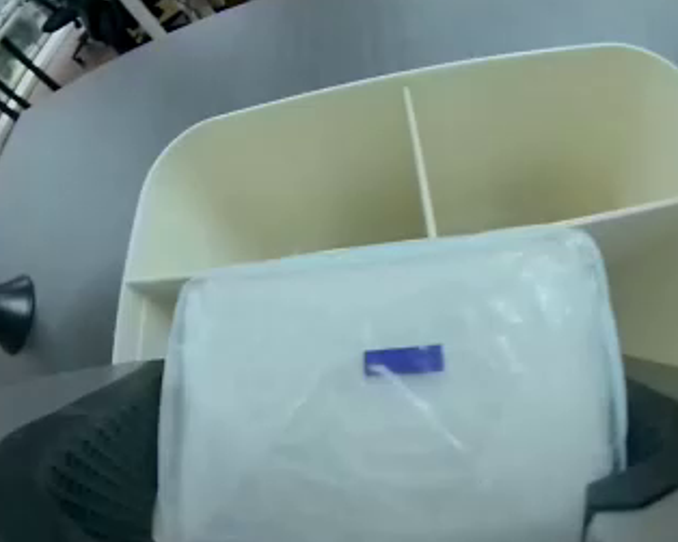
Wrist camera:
(1) What distance separates the plastic-wrapped tissue pack at x=394, y=413 from point x=320, y=430? Tell me briefly.
Solution: ~1.6 cm
(2) What distance is the plastic-wrapped tissue pack at x=394, y=413 from the camera at? Tell me briefly.
Solution: About 6.8 cm.
(3) How far away from the viewer does point x=320, y=430 sit? Tell me briefly.
Solution: Roughly 7.1 cm from the viewpoint.
